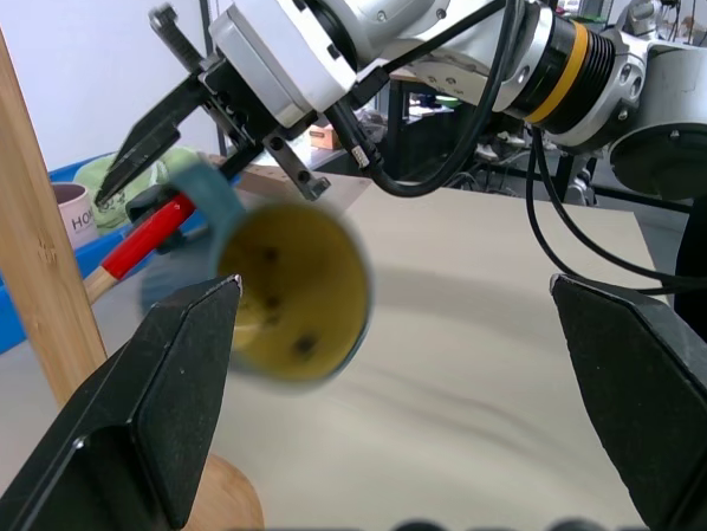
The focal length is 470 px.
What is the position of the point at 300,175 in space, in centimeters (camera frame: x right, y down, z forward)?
(-2.5, -4.4, 22.7)

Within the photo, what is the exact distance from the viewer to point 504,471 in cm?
30.9

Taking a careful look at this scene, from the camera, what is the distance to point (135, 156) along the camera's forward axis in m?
0.184

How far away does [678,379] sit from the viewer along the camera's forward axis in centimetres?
6.4

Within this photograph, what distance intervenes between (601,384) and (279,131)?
0.558ft

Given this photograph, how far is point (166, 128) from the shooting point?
0.185 meters

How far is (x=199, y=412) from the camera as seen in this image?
0.255 ft

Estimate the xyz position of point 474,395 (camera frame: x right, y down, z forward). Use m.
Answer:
(0.096, 0.104, 0.368)

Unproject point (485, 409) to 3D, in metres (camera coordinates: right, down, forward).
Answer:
(0.102, 0.111, 0.356)

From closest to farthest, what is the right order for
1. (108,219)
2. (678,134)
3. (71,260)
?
1. (71,260)
2. (678,134)
3. (108,219)

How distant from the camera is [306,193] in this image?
0.232 metres

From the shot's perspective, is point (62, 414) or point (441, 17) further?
point (441, 17)

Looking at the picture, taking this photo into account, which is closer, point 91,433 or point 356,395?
point 91,433

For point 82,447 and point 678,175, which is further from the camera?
point 678,175

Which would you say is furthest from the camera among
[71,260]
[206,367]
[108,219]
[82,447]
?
[108,219]

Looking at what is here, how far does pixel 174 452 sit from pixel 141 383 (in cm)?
1.3

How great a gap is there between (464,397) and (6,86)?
0.337 metres

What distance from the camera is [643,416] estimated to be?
0.230 ft

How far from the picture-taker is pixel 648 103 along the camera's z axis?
0.254 metres

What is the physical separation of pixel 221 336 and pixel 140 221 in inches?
5.32

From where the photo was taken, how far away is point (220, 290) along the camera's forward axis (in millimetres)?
92

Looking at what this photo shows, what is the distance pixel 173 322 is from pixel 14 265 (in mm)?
127

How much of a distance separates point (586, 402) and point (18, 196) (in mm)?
176
